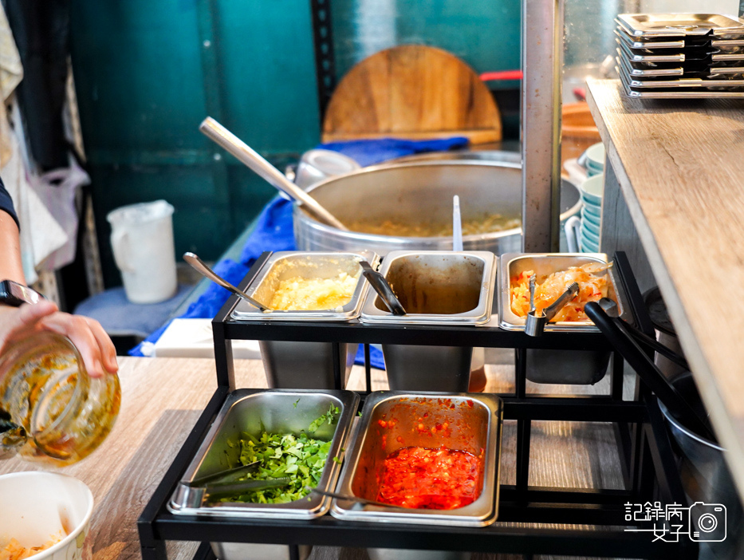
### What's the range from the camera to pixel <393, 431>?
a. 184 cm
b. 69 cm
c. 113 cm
c

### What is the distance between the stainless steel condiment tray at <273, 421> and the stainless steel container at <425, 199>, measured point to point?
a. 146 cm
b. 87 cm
b

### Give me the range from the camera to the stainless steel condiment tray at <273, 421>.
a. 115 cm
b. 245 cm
a

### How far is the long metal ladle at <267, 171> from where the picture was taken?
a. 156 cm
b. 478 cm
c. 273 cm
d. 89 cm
a

